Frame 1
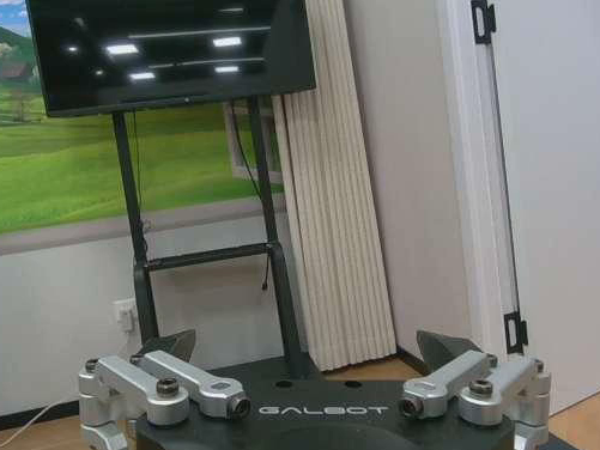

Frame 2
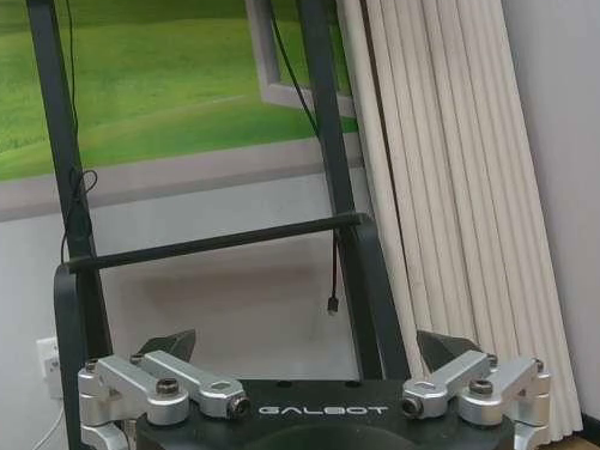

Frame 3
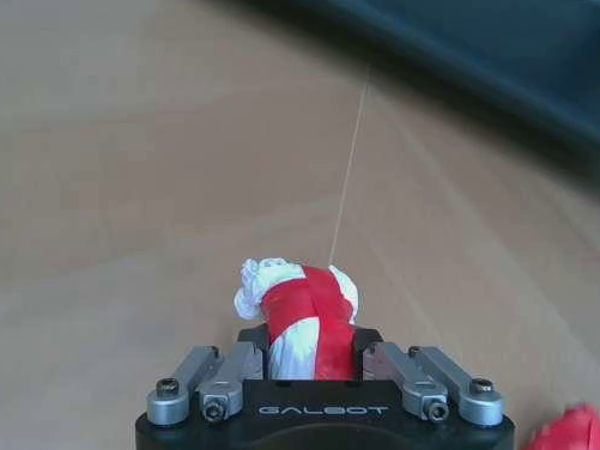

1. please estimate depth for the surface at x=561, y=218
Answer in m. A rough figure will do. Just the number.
0.5
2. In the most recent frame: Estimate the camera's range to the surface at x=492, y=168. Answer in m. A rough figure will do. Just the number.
0.5
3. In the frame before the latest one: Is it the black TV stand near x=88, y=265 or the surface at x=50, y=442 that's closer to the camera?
black TV stand near x=88, y=265
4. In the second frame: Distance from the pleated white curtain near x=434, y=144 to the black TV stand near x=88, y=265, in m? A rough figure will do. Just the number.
0.7
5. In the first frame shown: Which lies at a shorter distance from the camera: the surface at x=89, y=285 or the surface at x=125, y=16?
surface at x=125, y=16
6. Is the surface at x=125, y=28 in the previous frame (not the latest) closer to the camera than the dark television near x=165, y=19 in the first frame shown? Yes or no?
yes
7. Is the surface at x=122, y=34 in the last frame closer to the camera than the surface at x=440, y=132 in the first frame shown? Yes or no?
yes
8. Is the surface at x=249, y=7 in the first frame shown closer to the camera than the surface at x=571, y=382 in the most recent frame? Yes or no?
no
